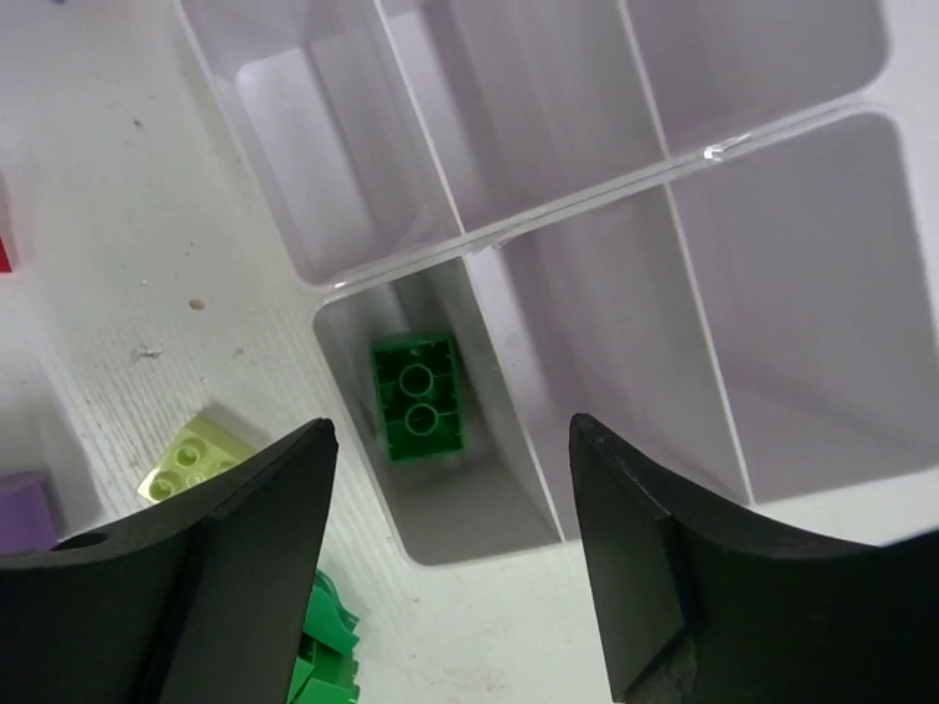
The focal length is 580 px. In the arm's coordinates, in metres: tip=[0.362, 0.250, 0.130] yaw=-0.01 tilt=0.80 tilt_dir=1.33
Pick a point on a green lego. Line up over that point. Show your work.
Green lego: at (415, 370)
Where the gripper would land: (410, 386)
Offset right in the image ≈ 0.002 m
Offset up in the image ≈ 0.006 m
Image right, in the arm's axes = (cos(yaw), sin(yaw)) = (cos(-0.01), sin(-0.01)) = (1.000, -0.010)
Image up, in the arm's axes = (-sin(yaw), cos(yaw)) = (0.010, 1.000)
Move = offset right * image right + offset up * image up = 0.002 * (1.000, -0.010) + 0.006 * (0.010, 1.000) = (0.002, 0.006) m
Goal = tip + move = (0.362, 0.250) + (0.002, 0.006) = (0.364, 0.256) m
Distance to move = sqrt(0.002^2 + 0.006^2) = 0.006 m
Lined up to begin with (within 0.02 m)? 0.006 < 0.02, so yes
